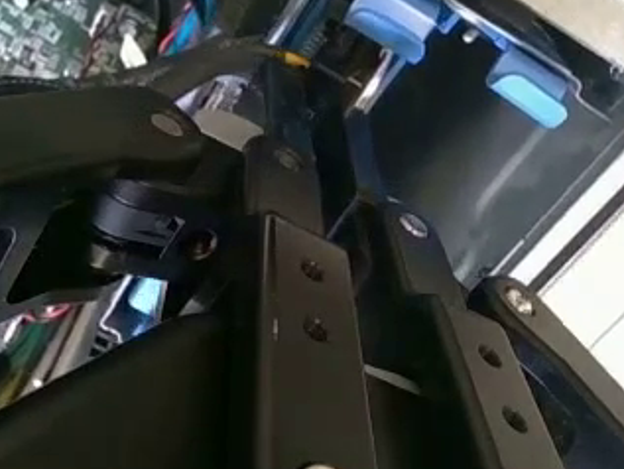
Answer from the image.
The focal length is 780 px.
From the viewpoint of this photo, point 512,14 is 14.9 cm away.
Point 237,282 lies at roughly 9.9 cm from the camera.
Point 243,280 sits 9.7 cm from the camera.
